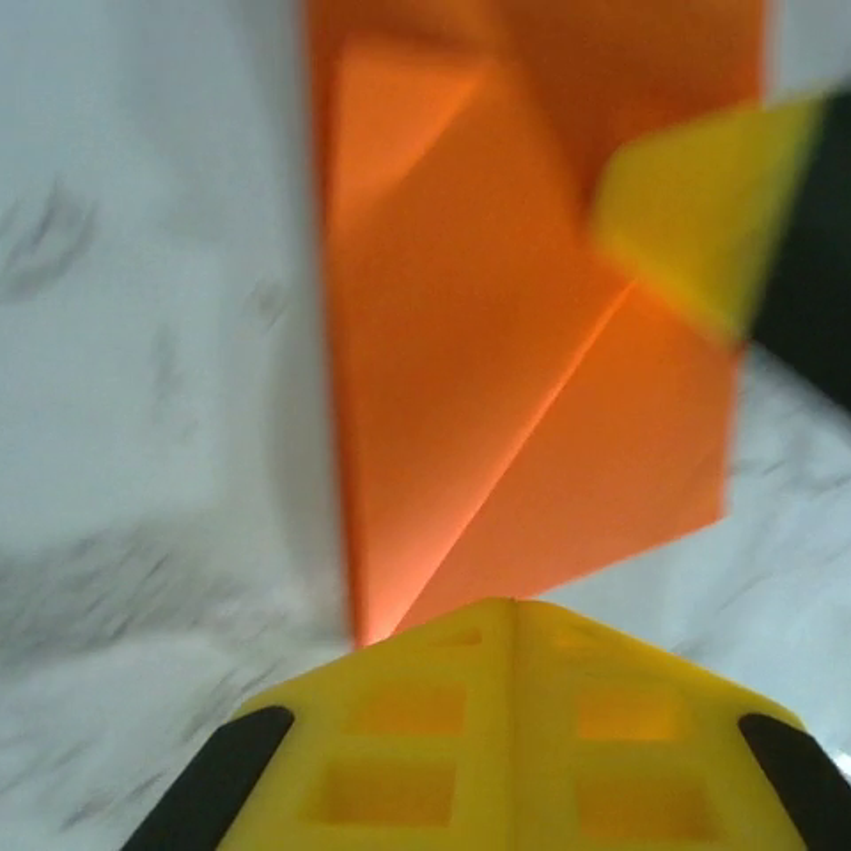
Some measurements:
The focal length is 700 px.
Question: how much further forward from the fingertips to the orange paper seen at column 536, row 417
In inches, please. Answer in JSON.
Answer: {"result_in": 1.7}

